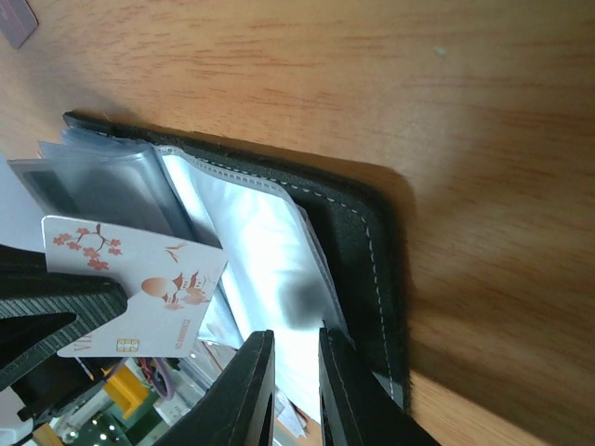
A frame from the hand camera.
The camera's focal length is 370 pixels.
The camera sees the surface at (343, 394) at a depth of 6.4 centimetres.
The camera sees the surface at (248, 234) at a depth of 9.1 centimetres.
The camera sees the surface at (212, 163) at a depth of 8.6 centimetres.
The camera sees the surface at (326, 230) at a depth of 7.1 centimetres.
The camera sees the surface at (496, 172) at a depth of 4.4 centimetres.
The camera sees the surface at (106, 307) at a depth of 12.4 centimetres.
